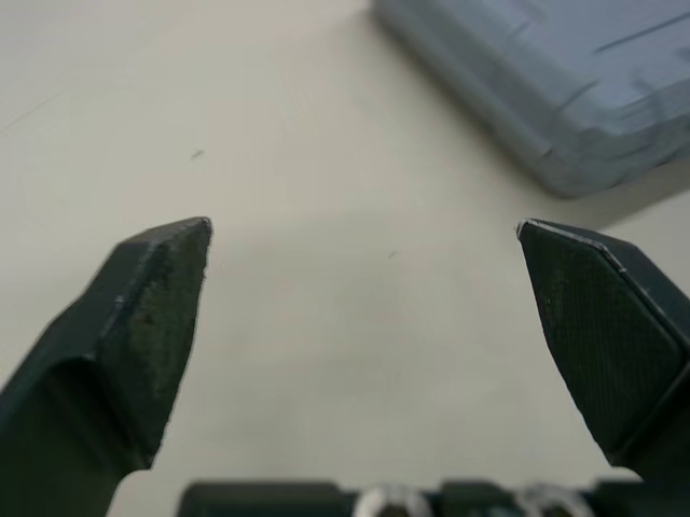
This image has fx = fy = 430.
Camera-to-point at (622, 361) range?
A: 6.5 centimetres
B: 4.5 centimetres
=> A: 6.5 centimetres
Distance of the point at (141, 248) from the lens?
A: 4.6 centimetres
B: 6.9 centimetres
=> B: 6.9 centimetres
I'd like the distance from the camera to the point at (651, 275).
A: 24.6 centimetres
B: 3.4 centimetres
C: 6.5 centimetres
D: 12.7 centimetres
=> C: 6.5 centimetres
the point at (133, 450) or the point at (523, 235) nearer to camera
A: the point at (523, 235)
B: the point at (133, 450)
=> B: the point at (133, 450)
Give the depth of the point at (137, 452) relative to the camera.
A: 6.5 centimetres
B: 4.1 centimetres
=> A: 6.5 centimetres
